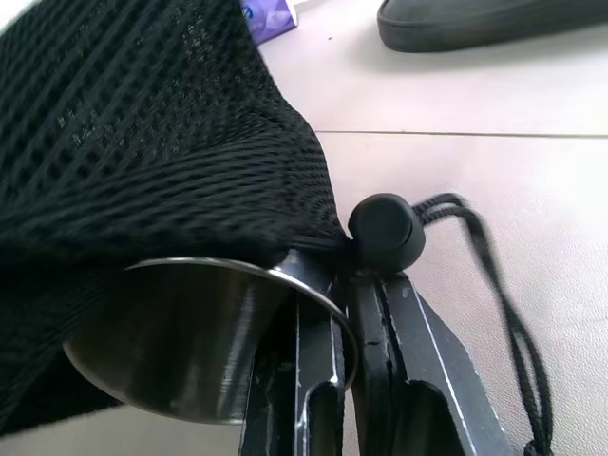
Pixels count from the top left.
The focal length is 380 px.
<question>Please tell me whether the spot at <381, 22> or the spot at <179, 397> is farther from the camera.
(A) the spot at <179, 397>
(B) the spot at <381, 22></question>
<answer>(B) the spot at <381, 22></answer>
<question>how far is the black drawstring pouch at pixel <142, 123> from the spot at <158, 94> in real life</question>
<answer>0.3 inches</answer>
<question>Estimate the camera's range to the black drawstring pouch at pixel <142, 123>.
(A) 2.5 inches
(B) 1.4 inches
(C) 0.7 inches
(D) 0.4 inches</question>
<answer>(A) 2.5 inches</answer>
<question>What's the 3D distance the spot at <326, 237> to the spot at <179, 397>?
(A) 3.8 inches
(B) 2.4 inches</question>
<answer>(B) 2.4 inches</answer>
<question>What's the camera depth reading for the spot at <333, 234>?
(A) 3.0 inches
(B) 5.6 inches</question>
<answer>(A) 3.0 inches</answer>
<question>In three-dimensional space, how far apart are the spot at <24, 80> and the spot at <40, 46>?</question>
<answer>0.3 inches</answer>
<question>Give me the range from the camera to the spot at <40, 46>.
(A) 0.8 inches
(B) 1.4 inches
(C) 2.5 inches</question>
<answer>(C) 2.5 inches</answer>
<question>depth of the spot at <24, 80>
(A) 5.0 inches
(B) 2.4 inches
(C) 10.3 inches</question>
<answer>(B) 2.4 inches</answer>
